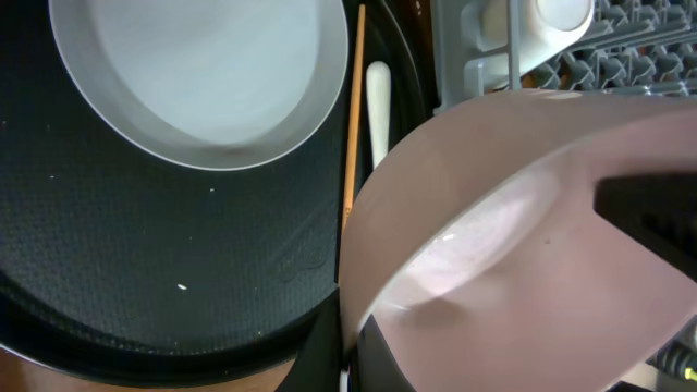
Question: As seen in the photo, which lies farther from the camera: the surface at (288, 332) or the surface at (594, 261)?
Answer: The surface at (288, 332)

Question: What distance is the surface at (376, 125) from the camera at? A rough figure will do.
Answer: 302 millimetres

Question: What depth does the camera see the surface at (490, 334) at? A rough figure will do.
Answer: 147 millimetres

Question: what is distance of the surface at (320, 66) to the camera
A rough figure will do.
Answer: 280 millimetres

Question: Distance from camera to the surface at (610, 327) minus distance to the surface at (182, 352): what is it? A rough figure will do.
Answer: -147 millimetres

